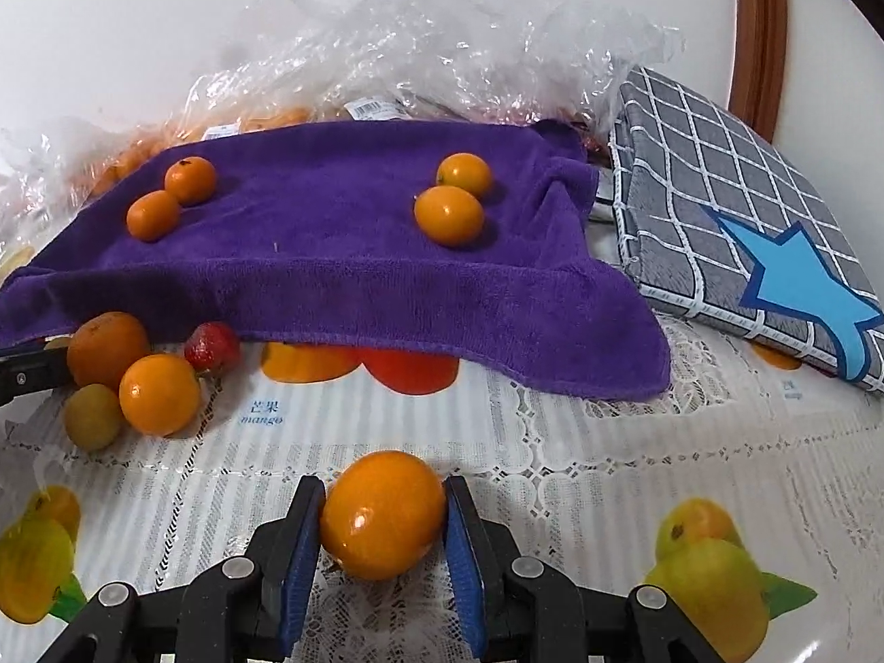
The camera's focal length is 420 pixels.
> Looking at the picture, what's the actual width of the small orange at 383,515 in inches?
1.3 inches
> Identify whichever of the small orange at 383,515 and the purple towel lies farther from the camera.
the purple towel
